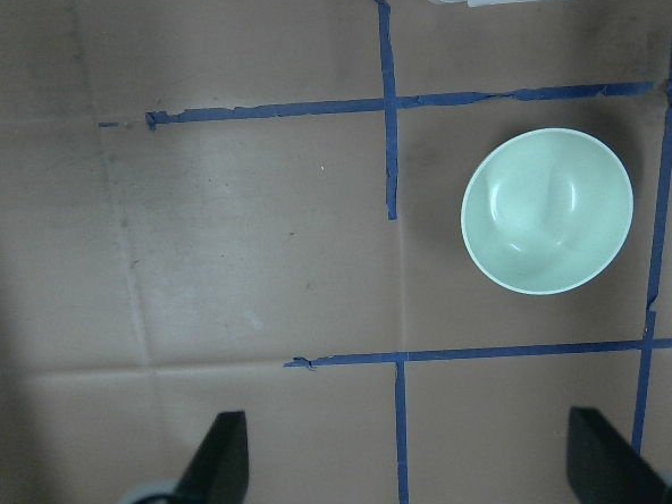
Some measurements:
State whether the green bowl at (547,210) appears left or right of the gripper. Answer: From what I can see, right.
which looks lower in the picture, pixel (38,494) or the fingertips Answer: In the picture, pixel (38,494) appears lower than the fingertips.
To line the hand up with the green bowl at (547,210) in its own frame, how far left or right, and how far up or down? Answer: Shift 0.148 metres to the right and 0.048 metres up.
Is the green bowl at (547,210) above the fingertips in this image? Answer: Yes.
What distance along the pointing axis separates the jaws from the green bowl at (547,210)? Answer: I'd say 0.311 metres.
